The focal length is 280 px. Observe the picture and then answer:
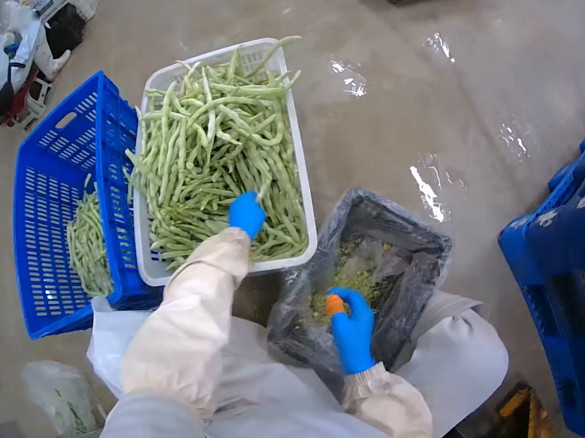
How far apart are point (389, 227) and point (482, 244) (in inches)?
14.64

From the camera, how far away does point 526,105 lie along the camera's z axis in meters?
0.718

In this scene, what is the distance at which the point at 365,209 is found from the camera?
0.655 meters

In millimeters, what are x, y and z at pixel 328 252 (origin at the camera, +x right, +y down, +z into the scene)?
(76, 70, 589)

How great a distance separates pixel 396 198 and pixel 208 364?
686 mm

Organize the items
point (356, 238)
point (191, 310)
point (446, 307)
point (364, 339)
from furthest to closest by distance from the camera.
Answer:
point (356, 238) → point (446, 307) → point (364, 339) → point (191, 310)

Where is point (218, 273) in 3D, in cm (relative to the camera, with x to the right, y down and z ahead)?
(-10.9, 7.8, 39.6)

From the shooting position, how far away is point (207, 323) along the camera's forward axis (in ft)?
1.049

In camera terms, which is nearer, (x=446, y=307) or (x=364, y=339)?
(x=364, y=339)

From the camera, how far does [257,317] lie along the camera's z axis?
2.521ft

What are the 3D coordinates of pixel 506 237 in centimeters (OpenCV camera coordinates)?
(61.7, 4.6, 63.9)

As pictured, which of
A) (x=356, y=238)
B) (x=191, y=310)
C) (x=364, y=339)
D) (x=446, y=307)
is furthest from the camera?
(x=356, y=238)

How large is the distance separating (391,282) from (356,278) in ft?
0.345

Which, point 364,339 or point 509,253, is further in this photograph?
point 509,253

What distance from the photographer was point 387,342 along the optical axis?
0.543m

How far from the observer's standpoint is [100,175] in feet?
1.586

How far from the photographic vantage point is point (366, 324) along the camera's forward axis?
14.64 inches

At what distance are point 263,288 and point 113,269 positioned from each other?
425mm

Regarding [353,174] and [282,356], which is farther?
[353,174]

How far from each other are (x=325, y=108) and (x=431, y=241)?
1.736ft

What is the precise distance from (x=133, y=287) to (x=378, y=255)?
0.613 metres

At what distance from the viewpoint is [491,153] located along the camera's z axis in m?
0.741

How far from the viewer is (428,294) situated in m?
0.537
